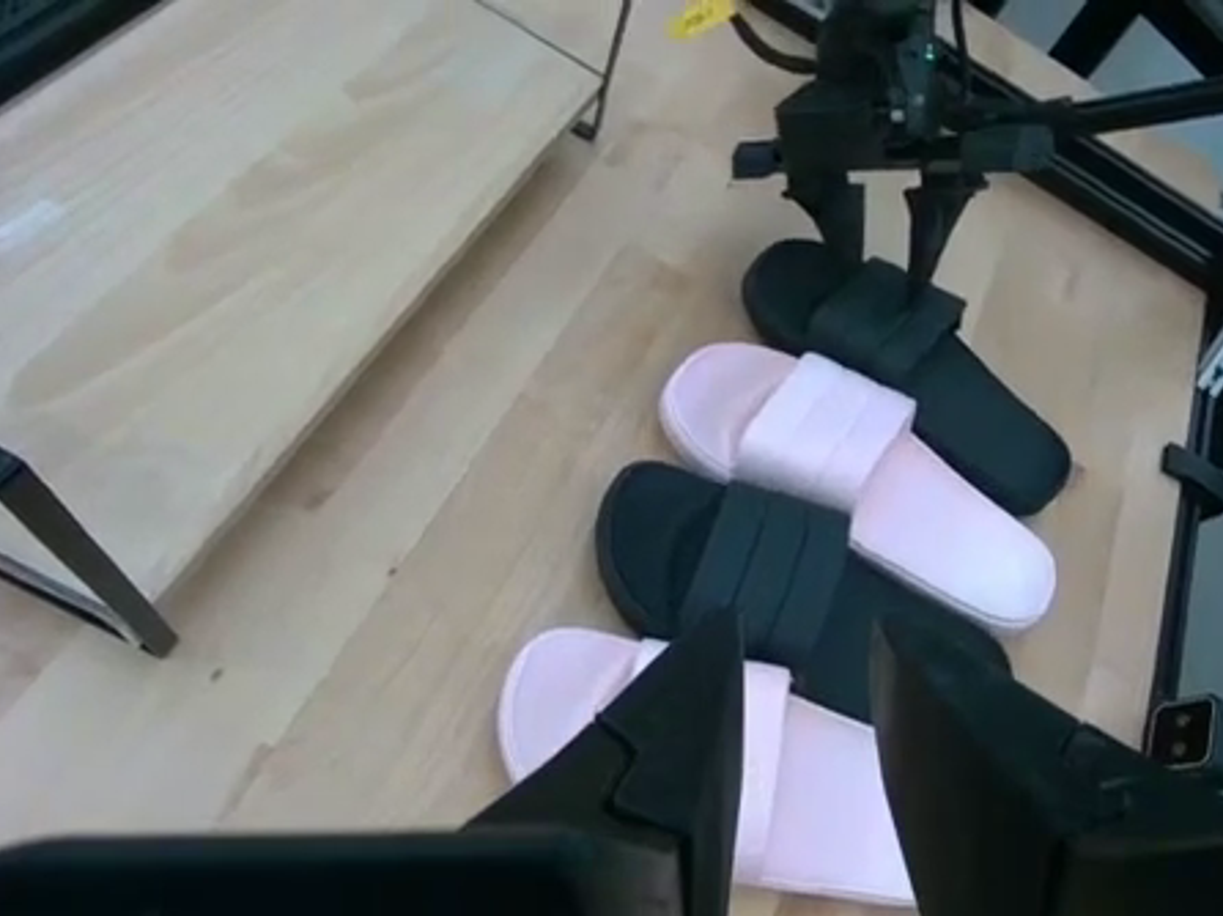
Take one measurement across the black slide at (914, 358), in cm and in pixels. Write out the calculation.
Real size ≈ 24.0 cm
Endpoints: (764, 252), (1071, 468)
Size in pixels = √((1071 − 764)² + (468 − 252)²) = 375 px
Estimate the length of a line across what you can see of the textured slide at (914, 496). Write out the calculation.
Real size ≈ 24.7 cm
Endpoints: (682, 368), (1054, 573)
Size in pixels = √((1054 − 682)² + (573 − 368)²) = 425 px
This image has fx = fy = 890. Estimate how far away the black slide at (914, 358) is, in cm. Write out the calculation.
Depth = focal length × real size / size in pixels = 890 × 24.0 / 375 = 57.0 cm
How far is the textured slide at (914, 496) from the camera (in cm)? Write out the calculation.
Depth = focal length × real size / size in pixels = 890 × 24.7 / 425 = 51.7 cm
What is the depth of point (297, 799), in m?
0.372
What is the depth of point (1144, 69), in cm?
92.2
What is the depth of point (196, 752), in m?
0.366
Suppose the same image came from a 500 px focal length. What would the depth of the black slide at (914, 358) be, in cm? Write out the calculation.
Depth = focal length × real size / size in pixels = 500 × 24.0 / 375 = 32.0 cm
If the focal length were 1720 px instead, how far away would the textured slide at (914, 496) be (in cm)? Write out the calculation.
Depth = focal length × real size / size in pixels = 1720 × 24.7 / 425 = 100.0 cm
